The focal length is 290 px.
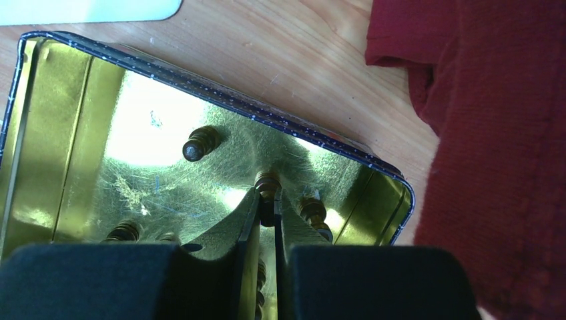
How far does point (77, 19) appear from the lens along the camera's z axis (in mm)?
149

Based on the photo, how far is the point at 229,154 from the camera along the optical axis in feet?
0.556

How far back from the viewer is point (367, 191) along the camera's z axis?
0.176 m

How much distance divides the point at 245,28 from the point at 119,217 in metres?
0.137

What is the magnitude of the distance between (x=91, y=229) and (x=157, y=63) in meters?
0.118

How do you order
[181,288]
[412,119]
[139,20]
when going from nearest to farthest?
[181,288] < [139,20] < [412,119]

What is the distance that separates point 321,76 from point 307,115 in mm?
24

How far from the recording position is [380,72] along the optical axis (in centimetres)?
16.7

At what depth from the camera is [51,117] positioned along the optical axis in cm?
14.3

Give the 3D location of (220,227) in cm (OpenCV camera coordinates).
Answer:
(-1.9, 2.2, 9.2)

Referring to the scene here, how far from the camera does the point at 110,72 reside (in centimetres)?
14.8

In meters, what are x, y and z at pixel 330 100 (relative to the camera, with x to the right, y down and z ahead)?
(0.030, -0.034, 0.170)

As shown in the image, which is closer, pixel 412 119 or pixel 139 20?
pixel 139 20

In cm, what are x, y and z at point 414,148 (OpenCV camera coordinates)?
(8.5, -0.6, 18.1)

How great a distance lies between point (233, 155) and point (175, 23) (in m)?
0.078

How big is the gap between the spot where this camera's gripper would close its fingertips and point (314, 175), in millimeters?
39

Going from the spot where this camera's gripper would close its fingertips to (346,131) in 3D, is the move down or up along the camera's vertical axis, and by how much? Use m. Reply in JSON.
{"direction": "up", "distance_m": 0.036}

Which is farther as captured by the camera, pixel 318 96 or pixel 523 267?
pixel 318 96

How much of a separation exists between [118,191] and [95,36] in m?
0.088

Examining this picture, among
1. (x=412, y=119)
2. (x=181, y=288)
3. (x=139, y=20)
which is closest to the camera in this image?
(x=181, y=288)

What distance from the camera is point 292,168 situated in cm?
17.4

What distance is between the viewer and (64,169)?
0.163 m

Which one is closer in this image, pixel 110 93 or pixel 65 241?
pixel 110 93

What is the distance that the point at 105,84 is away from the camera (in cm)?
15.0

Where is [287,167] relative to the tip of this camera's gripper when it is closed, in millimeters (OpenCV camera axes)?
(10, -14, 24)

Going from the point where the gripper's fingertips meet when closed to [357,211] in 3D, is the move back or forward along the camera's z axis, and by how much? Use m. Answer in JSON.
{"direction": "forward", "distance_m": 0.032}

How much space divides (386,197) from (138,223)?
0.152 meters
